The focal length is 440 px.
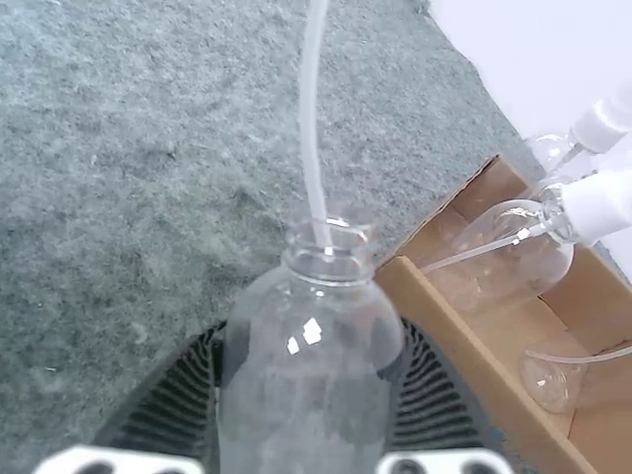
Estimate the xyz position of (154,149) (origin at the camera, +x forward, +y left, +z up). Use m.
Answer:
(0.212, 0.081, 0.042)

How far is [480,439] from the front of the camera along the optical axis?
3.31 inches

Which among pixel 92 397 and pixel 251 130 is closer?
pixel 92 397

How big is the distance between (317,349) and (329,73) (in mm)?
253

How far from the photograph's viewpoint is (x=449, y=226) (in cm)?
29.2

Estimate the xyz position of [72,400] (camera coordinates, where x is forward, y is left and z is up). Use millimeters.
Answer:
(150, 85, -55)

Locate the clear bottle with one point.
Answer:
(311, 365)

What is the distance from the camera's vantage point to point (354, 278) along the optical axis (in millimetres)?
107

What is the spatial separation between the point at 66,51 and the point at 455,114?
0.291 m

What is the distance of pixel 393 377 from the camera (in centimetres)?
10.8

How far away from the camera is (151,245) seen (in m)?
0.189

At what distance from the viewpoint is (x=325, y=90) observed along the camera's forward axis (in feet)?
0.991

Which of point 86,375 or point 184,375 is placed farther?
point 86,375

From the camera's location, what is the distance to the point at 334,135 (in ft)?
0.934

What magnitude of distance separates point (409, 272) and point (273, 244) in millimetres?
70

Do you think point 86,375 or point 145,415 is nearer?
point 145,415

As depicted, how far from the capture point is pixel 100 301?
0.554 ft

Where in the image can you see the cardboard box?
(465, 316)

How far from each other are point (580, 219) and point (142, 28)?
9.31 inches
